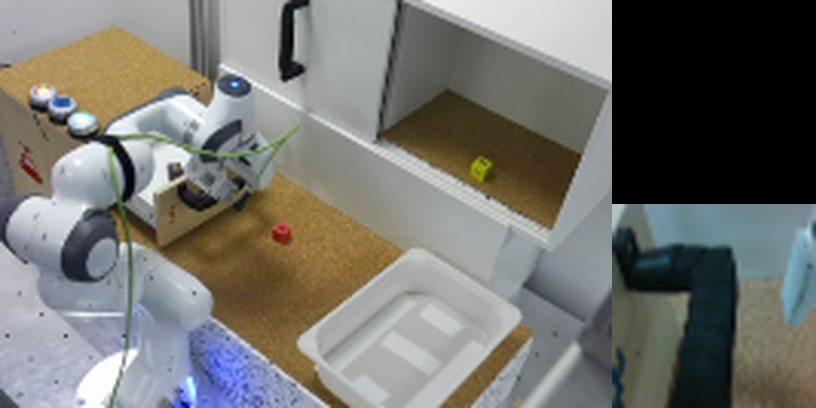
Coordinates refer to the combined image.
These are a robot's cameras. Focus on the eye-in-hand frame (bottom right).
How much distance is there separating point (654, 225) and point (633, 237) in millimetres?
190

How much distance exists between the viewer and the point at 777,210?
436 millimetres

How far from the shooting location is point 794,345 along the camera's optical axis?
1.344 ft

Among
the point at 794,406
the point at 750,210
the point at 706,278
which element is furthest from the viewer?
the point at 750,210

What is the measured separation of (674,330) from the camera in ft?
1.350

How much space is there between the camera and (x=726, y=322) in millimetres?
226

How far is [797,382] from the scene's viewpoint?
379 mm

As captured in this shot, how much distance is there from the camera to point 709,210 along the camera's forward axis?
0.442 meters

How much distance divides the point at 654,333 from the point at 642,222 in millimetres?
93

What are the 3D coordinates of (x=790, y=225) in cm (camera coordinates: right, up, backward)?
(8.0, 8.5, -44.7)

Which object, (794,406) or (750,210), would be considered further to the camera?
(750,210)

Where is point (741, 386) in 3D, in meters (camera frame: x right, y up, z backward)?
(0.025, -0.073, -0.385)

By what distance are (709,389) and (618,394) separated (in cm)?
10.1

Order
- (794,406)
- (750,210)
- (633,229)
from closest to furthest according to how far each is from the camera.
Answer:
(633,229) → (794,406) → (750,210)

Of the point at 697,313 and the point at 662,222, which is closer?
the point at 697,313

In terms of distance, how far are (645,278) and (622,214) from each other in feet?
0.156

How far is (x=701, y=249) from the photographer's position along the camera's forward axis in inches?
10.59

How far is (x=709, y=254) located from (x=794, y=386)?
170 millimetres

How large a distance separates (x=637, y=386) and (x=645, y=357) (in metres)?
0.026

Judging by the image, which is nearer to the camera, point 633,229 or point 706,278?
point 706,278

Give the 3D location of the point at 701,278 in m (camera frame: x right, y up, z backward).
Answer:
(-0.007, 0.017, -0.251)

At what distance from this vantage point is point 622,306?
0.932 ft

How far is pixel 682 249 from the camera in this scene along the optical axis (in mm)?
275
